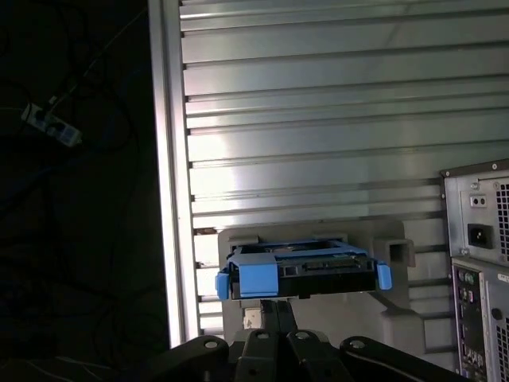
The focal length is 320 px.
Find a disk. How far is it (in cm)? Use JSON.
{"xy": [319, 267], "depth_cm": 21.7}
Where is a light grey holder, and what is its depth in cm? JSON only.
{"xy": [397, 239], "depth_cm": 33.1}
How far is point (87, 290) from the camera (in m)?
1.20
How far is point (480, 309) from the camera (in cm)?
31.6
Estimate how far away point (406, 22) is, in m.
0.38
